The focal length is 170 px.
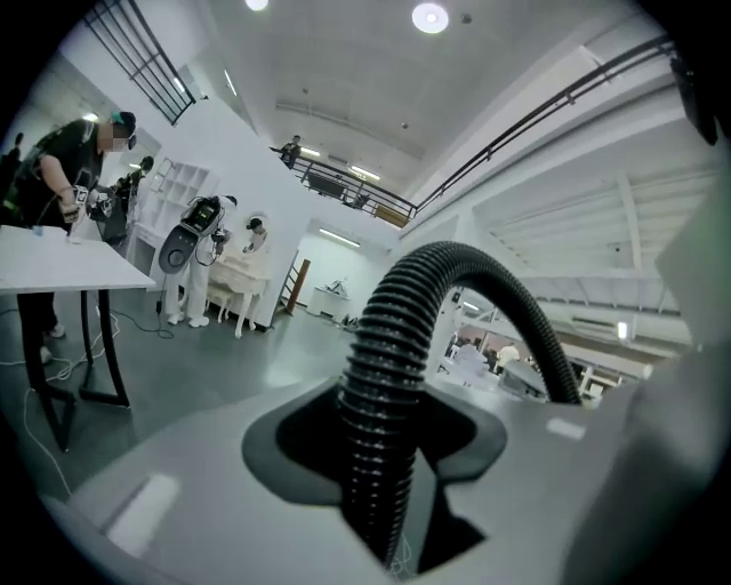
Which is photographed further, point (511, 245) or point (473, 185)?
point (511, 245)

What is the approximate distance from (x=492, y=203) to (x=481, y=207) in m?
0.14

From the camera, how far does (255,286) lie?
187.0 cm

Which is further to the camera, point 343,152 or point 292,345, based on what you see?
point 343,152

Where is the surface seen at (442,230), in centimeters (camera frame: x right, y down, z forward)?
(113.4, -97.9, 253.5)

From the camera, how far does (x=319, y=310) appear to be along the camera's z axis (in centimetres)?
468.9

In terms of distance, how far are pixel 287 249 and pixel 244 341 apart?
53.55 inches

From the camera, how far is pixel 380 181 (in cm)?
662.4

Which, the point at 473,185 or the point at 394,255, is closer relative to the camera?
the point at 473,185

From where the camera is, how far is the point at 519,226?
6.041ft

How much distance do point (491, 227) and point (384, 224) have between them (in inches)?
101.41

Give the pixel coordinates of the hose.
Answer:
(383, 378)

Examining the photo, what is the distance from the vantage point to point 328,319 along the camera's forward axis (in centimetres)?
476.5

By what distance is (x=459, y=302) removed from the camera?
1606 millimetres

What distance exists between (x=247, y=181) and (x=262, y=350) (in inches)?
95.54

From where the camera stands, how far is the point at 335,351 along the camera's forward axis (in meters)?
2.74

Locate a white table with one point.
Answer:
(57, 257)

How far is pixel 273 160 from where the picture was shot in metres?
2.08

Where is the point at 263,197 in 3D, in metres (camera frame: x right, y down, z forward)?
(-1.578, -1.392, 2.102)
